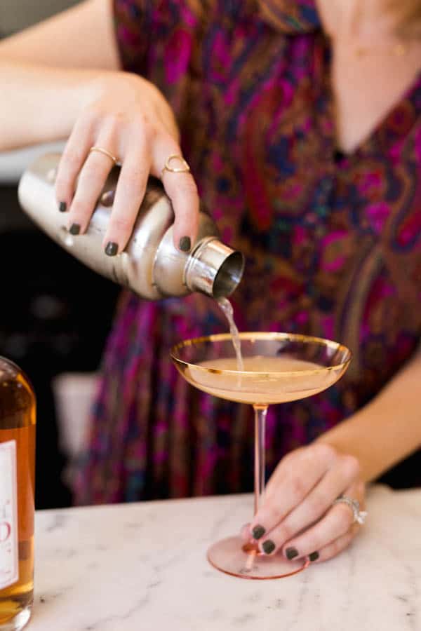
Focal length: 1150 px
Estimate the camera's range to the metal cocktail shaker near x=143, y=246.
It's 71.3 centimeters away.
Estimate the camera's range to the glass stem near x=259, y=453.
It's 75.4 centimeters away.
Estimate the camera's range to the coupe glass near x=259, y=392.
It's 70.5 centimeters away.
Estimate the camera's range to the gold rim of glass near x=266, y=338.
It's 77.2 centimeters away.
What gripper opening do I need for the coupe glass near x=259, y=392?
Probably around 9.9 centimeters.
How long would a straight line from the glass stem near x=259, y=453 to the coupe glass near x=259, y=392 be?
Around 6.5 centimeters.
